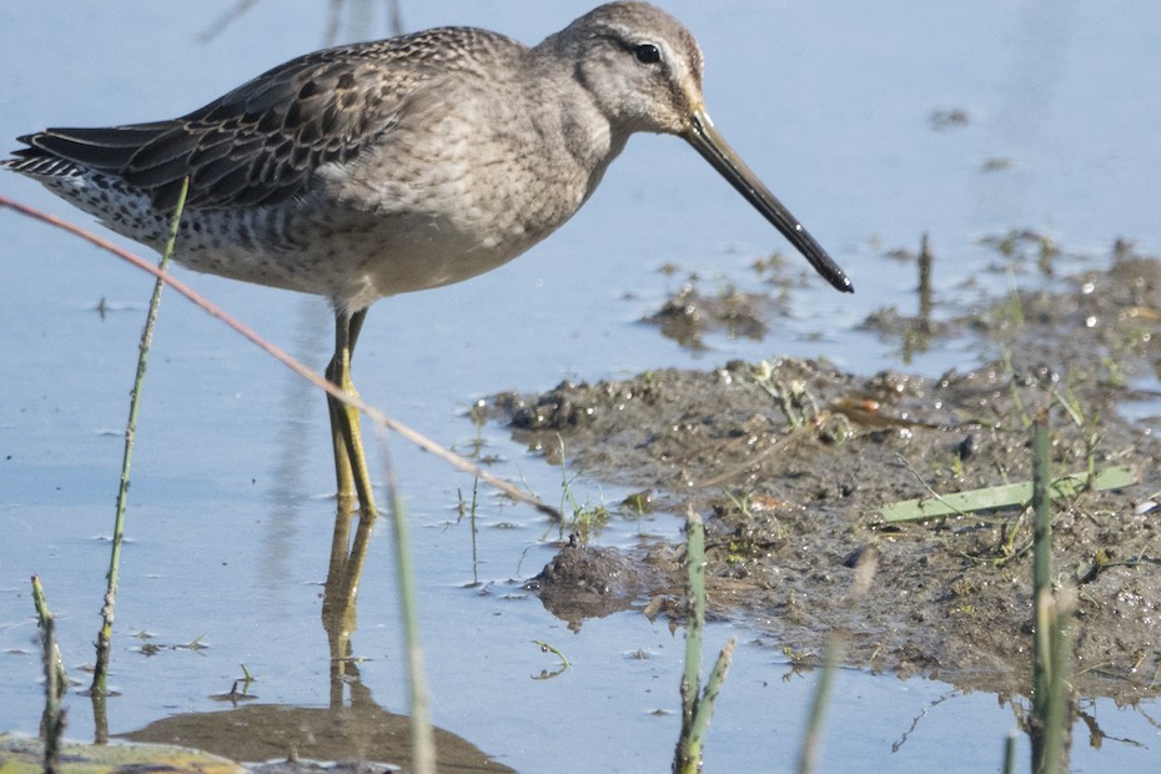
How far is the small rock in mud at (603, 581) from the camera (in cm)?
952.3
